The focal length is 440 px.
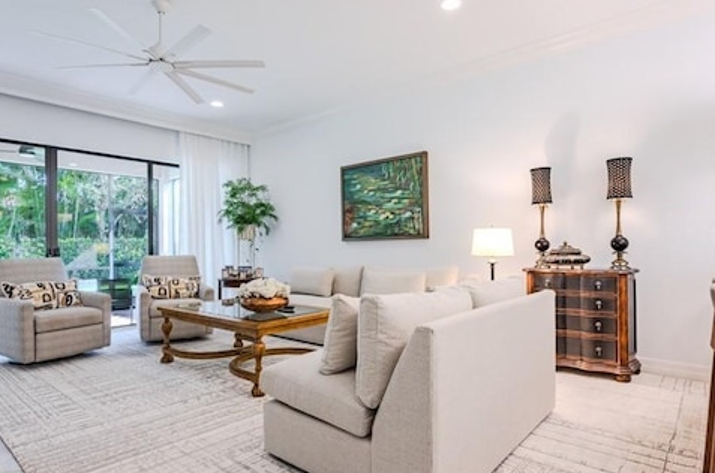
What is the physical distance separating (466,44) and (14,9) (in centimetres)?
354

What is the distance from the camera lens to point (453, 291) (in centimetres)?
214

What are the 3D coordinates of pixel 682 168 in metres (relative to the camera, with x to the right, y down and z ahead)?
(2.39, -0.50, 3.30)

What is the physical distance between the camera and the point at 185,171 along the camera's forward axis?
6.04m

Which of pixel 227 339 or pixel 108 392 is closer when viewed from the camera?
pixel 108 392

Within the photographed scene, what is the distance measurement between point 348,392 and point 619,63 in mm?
3432

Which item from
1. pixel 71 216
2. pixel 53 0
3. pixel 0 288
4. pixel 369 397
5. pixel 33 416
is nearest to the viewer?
pixel 369 397

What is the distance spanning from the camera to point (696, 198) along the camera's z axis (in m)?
3.24

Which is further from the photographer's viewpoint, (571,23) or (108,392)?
(571,23)

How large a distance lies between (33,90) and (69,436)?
402 centimetres

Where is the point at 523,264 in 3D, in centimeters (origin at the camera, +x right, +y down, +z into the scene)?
(152, 26, 405)

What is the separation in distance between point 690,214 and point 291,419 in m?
3.18

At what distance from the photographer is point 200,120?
611 cm

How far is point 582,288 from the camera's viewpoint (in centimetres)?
334

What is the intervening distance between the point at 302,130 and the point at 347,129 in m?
0.86

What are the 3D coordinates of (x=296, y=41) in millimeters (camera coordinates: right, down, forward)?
(-530, -1677, 3805)

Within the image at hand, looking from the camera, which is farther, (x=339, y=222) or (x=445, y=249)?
(x=339, y=222)

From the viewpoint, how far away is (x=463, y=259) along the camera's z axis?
4475 millimetres

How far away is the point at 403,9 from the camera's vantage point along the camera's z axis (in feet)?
10.9

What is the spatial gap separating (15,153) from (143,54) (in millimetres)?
2178

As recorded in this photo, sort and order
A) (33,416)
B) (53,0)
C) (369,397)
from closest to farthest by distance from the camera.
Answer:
(369,397), (33,416), (53,0)

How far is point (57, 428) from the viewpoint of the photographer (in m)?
2.42

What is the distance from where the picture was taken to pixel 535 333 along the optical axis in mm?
2349
